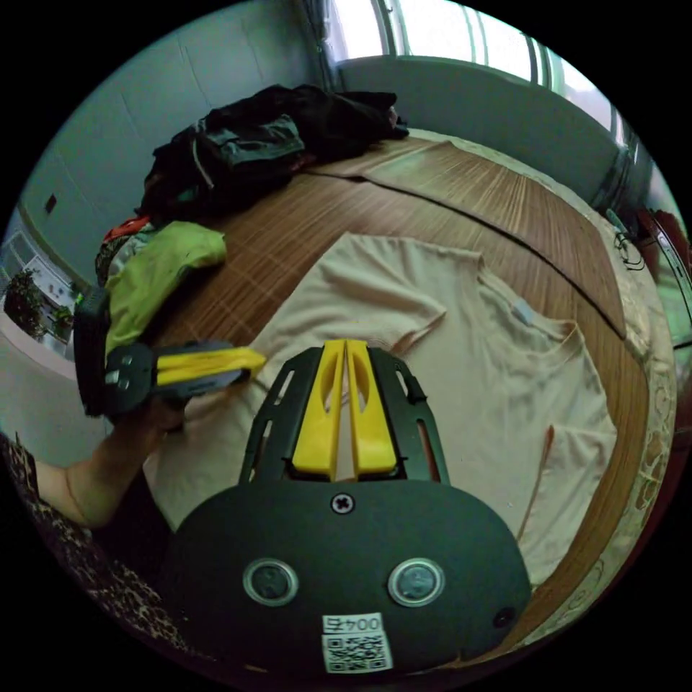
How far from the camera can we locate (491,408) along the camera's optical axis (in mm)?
172

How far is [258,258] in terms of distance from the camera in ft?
0.979

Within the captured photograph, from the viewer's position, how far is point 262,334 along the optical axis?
0.739 feet

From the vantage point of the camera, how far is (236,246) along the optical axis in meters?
0.327

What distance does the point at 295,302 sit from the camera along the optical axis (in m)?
0.237

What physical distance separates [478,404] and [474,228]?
0.976ft

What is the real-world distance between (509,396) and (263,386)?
0.272m

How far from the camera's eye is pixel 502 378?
0.180 m

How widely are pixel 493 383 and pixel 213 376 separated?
284 mm

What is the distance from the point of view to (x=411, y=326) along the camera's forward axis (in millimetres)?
215

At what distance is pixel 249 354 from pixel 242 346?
0.152ft

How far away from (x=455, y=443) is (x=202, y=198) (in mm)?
707

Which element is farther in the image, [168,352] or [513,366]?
[513,366]

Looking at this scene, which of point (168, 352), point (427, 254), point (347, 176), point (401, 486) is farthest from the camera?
point (347, 176)

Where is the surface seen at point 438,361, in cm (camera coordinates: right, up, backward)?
(9.6, -1.0, -19.9)

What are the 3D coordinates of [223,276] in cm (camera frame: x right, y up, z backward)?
(-21.7, 13.2, -29.7)

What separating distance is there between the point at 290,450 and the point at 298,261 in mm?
283

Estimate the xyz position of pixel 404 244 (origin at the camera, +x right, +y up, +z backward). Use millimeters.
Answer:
(81, 152, -256)

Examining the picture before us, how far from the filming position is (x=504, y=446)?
0.155 meters

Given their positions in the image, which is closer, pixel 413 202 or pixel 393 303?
pixel 393 303

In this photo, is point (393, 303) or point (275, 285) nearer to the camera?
point (393, 303)

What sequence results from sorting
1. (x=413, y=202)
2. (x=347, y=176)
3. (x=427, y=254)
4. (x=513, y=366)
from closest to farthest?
(x=513, y=366) < (x=427, y=254) < (x=413, y=202) < (x=347, y=176)

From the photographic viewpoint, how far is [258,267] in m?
0.290
